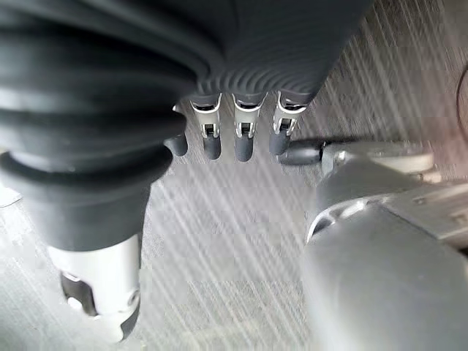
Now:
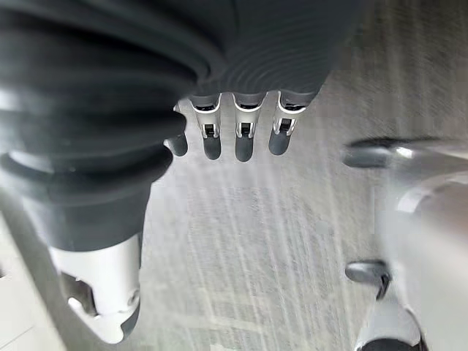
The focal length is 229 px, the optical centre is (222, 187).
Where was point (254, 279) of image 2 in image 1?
[236, 304]
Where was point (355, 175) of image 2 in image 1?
[298, 178]
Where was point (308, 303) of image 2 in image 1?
[292, 311]
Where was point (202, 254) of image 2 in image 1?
[175, 295]
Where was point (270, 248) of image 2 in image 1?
[242, 268]
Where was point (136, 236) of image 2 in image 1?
on the gripper
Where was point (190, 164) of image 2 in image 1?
hidden
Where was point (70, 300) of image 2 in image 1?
on the gripper
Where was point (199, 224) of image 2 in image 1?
[164, 265]
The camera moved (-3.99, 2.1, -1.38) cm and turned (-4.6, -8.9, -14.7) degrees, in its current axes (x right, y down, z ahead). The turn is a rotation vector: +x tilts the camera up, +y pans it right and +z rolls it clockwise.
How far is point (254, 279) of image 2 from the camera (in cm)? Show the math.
In image 1: (236, 304)
Lens distortion: small
Corrected for the turn = (236, 304) rotated by (4.6, 8.9, 14.7) degrees = (243, 287)
Shift in x = 243 − 254 = -11 px
Pixels from centre = 243 − 222 = 21 px
Depth = (focal length × move right − pixels from centre × move ahead) / shift = (229 × (-3.99) − 21 × (-1.38)) / (-11) = (-913.71 − (-28.98)) / (-11) = -884.73 / (-11) = 80.4 cm
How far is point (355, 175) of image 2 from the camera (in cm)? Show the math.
In image 1: (298, 178)
Lens distortion: small
Corrected for the turn = (298, 178) rotated by (4.6, 8.9, 14.7) degrees = (342, 184)
Shift in x = 342 − 355 = -13 px
Pixels from centre = 342 − 222 = 120 px
Depth = (focal length × move right − pixels from centre × move ahead) / shift = (229 × (-3.99) − 120 × (-1.38)) / (-13) = (-913.71 − (-165.6)) / (-13) = -748.11 / (-13) = 57.5 cm
